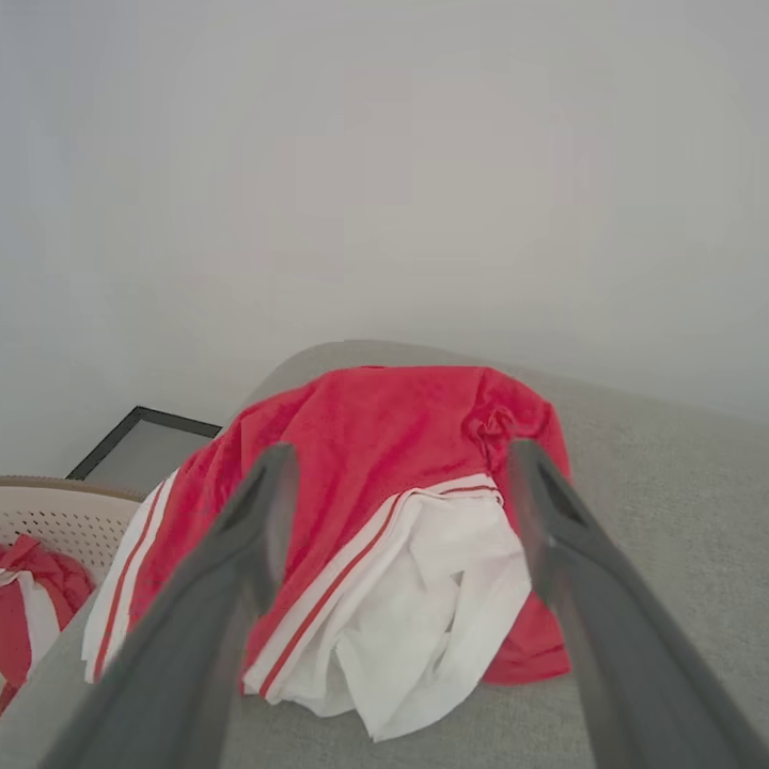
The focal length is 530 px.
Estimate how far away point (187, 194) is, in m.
0.57
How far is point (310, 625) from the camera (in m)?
0.24
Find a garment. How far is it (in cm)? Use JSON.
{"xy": [405, 617], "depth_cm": 25.0}
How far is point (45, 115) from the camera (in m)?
0.55
